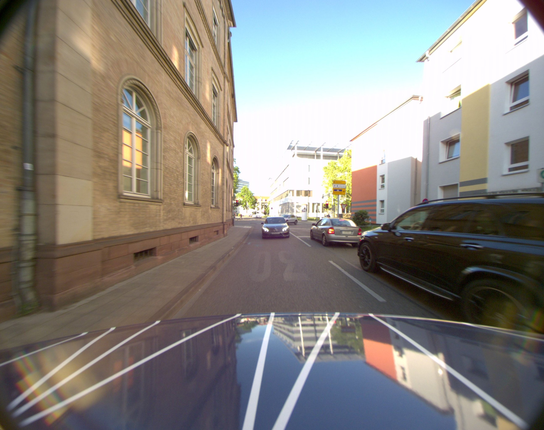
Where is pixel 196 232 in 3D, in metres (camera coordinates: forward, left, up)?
(7.77, 3.13, -0.63)

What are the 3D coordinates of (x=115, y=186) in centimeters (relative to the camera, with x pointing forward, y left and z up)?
(397, 327, 64)

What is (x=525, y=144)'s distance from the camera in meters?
8.13

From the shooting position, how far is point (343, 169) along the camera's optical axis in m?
40.9

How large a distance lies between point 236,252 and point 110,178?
18.7 ft

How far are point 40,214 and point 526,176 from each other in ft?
48.8

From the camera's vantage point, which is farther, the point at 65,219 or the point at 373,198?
the point at 373,198

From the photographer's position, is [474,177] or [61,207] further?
[474,177]

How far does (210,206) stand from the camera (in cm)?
967

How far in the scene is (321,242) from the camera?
956cm

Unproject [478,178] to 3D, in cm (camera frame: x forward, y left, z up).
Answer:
(963, -1037, 196)

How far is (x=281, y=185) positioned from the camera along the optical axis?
229 feet

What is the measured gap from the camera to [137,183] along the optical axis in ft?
17.3

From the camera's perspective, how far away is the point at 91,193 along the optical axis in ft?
11.4

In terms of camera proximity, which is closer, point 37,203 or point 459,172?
point 37,203

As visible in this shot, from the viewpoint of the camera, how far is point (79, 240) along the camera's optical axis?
3.18 metres

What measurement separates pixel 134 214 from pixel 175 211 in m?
1.85

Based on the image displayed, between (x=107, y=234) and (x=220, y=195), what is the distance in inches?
305

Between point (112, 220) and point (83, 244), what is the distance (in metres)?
0.78

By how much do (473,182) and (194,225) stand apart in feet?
45.7

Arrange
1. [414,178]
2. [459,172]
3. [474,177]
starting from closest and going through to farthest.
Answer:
[474,177] → [459,172] → [414,178]

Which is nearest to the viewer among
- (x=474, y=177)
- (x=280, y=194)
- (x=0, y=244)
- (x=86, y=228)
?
(x=0, y=244)

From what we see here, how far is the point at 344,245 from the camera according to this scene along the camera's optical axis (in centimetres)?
845
